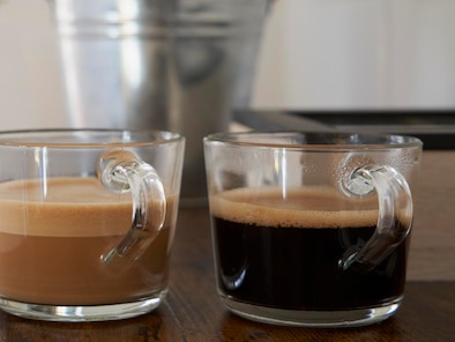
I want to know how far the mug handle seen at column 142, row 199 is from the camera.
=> 61.6 cm
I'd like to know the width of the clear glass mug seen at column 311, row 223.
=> 8.3 cm
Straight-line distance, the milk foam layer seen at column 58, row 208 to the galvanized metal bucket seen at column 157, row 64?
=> 30.1 cm
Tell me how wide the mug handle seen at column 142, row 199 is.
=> 2.3 cm
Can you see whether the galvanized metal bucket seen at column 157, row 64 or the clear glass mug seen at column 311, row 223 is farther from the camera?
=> The galvanized metal bucket
